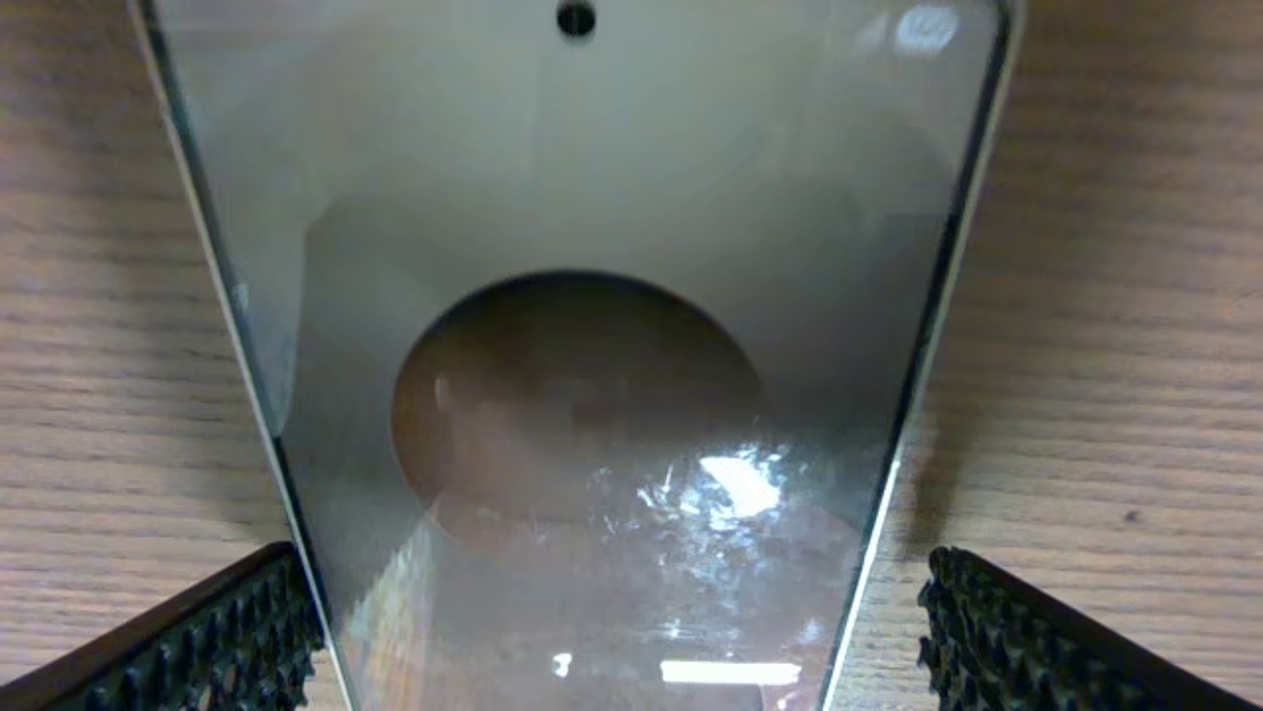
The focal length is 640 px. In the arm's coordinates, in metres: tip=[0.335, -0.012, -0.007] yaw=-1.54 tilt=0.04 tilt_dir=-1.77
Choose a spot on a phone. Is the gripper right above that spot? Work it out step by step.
Phone: pixel (585, 216)
Where the gripper would land: (629, 581)
Offset right in the picture: about -0.005 m
Offset up in the picture: about 0.055 m
Picture right, in the arm's axes = (cos(yaw), sin(yaw)) = (cos(-1.54), sin(-1.54)) = (0.031, -1.000)
Picture up, in the arm's axes = (-sin(yaw), cos(yaw)) = (1.000, 0.031)
Move = offset right * picture right + offset up * picture up = -0.005 * (0.031, -1.000) + 0.055 * (1.000, 0.031) = (0.055, 0.007) m
New position = tip + move = (0.335, -0.012) + (0.055, 0.007) = (0.390, -0.005) m
Distance to move = sqrt(0.055^2 + 0.007^2) = 0.055 m
Lined up (within 0.02 m)? 0.055 >= 0.02, so no
